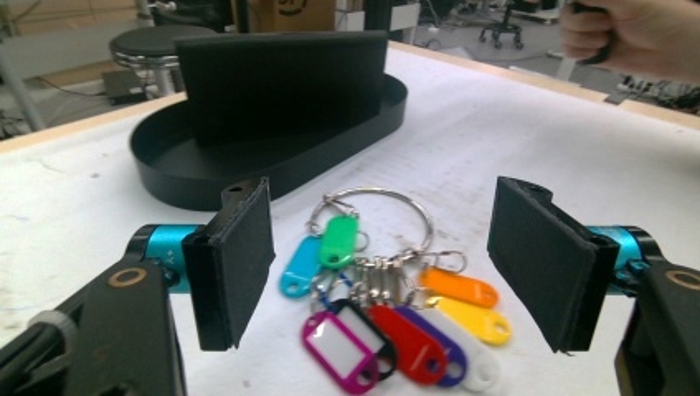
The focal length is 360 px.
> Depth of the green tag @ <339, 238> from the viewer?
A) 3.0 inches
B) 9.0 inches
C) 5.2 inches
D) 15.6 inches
B
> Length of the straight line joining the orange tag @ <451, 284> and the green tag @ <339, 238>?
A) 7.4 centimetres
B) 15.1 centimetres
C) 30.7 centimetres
A
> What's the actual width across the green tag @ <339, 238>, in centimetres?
2.0 centimetres
